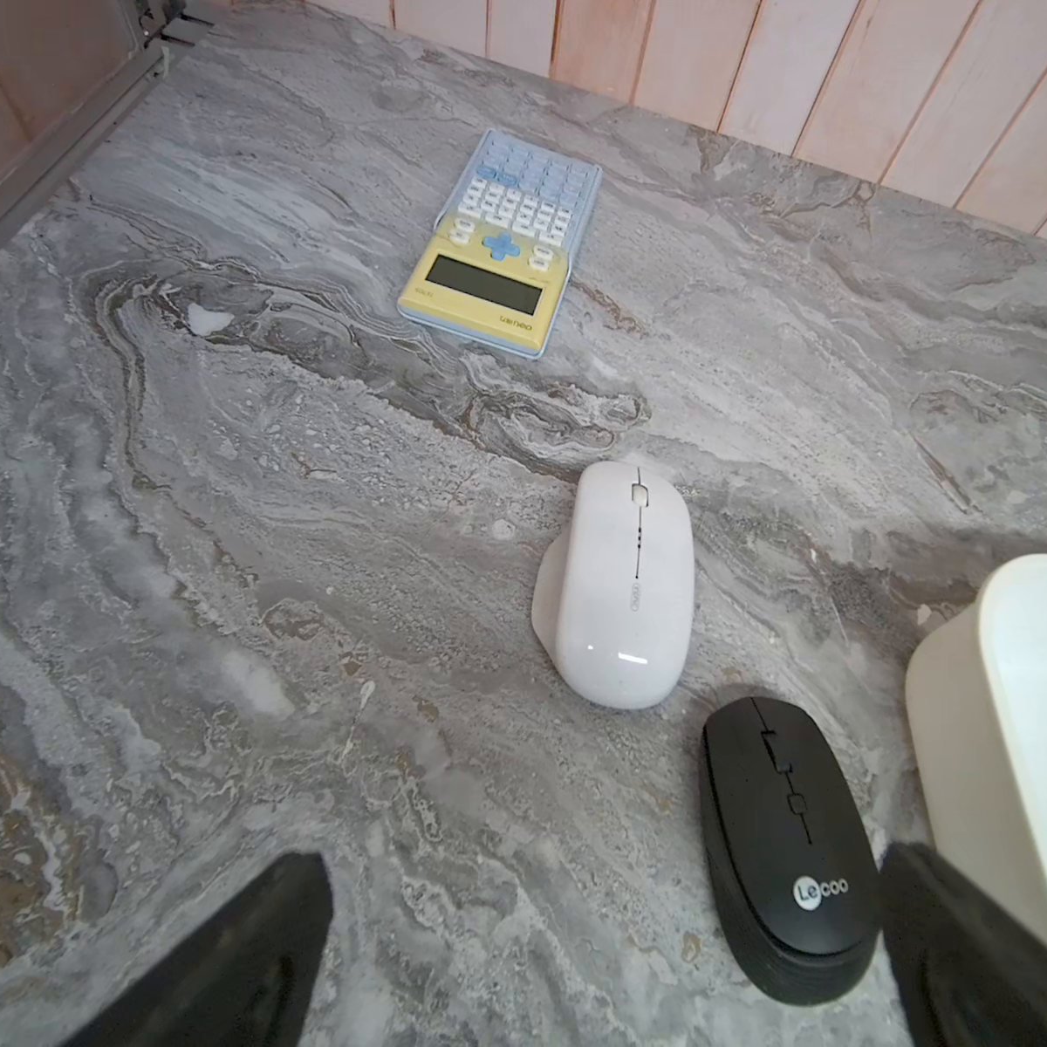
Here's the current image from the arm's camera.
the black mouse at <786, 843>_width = 6 centimetres
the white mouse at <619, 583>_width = 7 centimetres
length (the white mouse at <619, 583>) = 10 centimetres
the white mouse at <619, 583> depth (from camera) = 24 centimetres
